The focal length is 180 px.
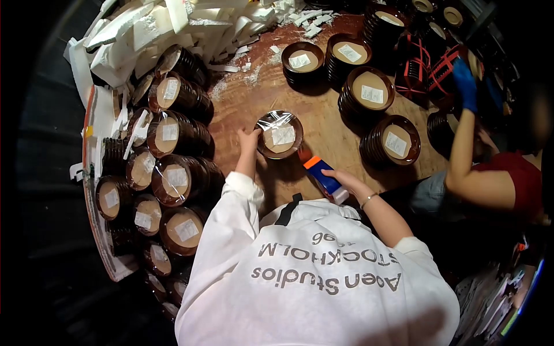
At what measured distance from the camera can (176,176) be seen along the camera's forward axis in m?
0.443

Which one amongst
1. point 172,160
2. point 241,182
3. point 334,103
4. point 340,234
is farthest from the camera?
point 334,103

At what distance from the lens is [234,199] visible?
1.150 feet

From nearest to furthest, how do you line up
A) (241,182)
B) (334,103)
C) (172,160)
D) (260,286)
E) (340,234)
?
1. (260,286)
2. (340,234)
3. (241,182)
4. (172,160)
5. (334,103)

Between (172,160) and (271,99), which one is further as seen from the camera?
(271,99)

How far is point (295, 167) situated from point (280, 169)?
0.053 m

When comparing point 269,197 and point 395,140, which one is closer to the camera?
point 395,140

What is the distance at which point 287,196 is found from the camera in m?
0.622

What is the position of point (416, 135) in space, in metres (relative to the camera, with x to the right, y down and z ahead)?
(0.372, -0.111, 0.396)

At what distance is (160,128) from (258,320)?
0.562m

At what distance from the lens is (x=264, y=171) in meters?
0.634

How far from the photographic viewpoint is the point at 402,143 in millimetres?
433

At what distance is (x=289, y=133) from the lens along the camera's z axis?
20.80 inches

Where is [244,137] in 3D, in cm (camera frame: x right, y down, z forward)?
(-11.0, -9.8, 45.7)

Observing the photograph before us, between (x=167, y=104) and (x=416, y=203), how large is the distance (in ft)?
3.487

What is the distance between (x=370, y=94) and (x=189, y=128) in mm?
558

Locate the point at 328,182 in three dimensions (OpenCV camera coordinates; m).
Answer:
(0.121, 0.021, 0.497)

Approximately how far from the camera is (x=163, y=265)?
479mm

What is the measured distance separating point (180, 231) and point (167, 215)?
66 millimetres

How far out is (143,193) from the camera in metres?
0.442

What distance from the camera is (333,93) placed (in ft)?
2.012

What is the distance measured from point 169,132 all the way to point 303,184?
0.482 m

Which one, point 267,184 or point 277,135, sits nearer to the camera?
point 277,135
